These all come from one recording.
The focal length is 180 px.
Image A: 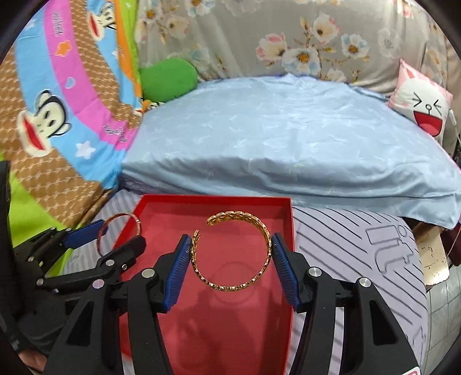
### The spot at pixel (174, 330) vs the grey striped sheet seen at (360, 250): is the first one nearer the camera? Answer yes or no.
yes

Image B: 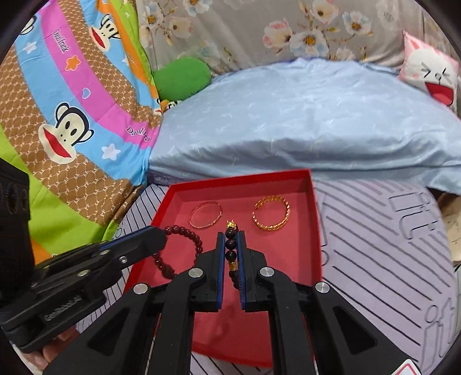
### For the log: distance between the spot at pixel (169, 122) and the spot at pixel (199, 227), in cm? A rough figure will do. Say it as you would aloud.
fifty centimetres

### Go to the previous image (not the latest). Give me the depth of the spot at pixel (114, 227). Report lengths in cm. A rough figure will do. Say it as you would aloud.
thirty centimetres

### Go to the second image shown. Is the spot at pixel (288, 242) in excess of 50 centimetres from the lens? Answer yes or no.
no

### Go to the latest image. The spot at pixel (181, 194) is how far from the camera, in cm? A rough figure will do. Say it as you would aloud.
thirty-three centimetres

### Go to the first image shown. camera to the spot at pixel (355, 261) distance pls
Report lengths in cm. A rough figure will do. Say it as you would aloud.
nineteen centimetres

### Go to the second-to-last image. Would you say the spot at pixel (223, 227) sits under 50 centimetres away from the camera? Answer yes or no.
yes

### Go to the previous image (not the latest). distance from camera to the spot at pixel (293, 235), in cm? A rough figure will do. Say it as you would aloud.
nineteen centimetres

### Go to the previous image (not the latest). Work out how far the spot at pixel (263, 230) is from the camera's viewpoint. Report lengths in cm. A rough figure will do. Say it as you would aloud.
thirteen centimetres

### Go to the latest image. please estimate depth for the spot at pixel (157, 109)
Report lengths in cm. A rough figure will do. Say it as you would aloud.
sixty-seven centimetres

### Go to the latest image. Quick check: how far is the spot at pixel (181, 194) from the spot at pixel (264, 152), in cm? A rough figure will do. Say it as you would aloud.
nineteen centimetres

